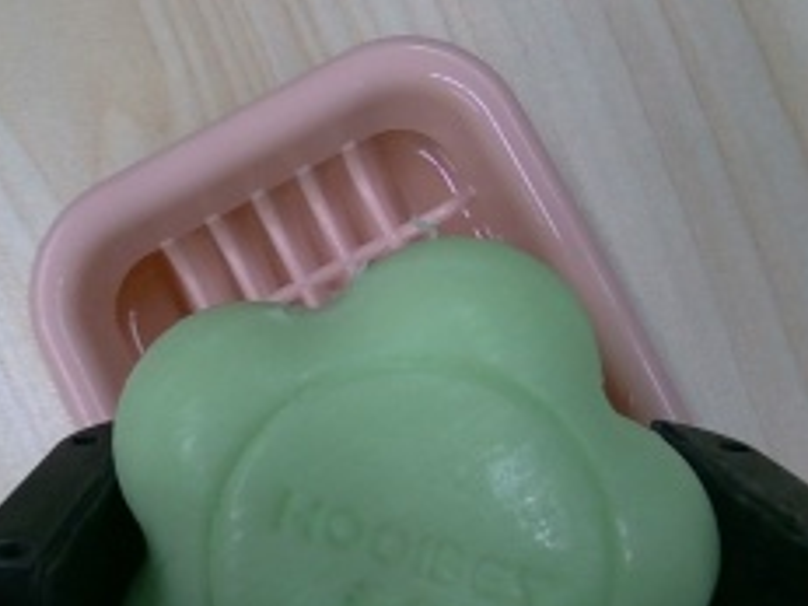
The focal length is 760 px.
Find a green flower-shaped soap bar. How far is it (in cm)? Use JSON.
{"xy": [431, 541], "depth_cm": 6.7}
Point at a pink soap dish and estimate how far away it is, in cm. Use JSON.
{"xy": [386, 155], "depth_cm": 13.4}
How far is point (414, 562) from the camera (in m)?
0.068
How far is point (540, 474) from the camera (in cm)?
6.7
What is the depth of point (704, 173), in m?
0.147
